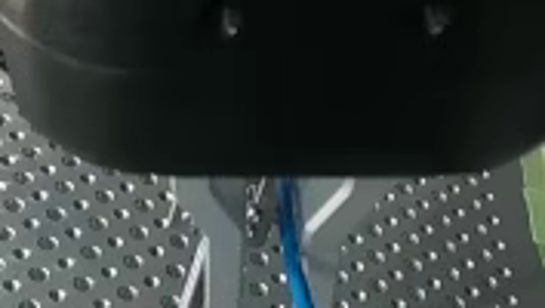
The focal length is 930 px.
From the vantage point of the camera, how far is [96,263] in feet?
1.373

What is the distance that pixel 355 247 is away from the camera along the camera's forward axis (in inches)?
18.78

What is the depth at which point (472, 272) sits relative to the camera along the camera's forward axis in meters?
0.486

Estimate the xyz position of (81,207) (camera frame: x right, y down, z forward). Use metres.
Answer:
(-0.092, 0.026, 0.448)

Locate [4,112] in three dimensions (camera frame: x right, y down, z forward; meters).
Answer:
(-0.139, -0.022, 0.482)

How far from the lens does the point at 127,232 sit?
440mm

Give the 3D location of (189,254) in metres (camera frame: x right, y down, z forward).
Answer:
(-0.039, 0.047, 0.440)

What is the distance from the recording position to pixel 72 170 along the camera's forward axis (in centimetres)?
46.2

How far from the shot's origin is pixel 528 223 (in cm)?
53.3

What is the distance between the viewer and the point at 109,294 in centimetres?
40.7

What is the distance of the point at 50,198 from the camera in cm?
44.3

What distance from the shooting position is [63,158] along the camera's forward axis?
18.44 inches

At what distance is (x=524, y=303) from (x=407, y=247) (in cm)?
6.4
